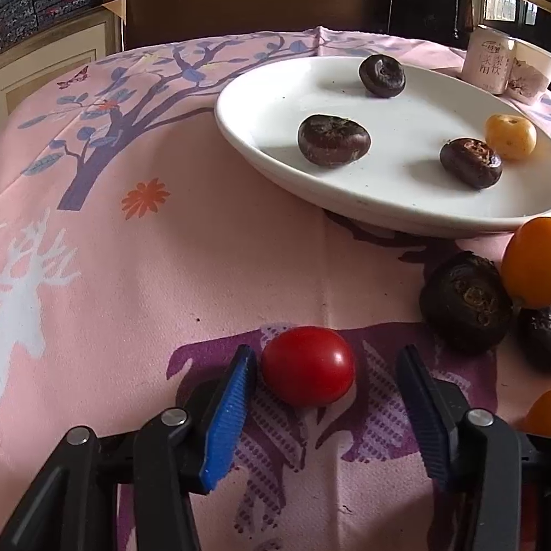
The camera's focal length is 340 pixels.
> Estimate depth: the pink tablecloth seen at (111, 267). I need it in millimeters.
147 mm.
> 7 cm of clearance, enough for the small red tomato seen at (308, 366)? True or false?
True.
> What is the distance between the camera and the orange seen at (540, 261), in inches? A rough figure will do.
4 in.
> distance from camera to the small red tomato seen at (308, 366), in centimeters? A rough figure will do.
10 cm.
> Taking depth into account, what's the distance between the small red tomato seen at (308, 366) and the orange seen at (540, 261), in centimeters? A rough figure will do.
10 cm.
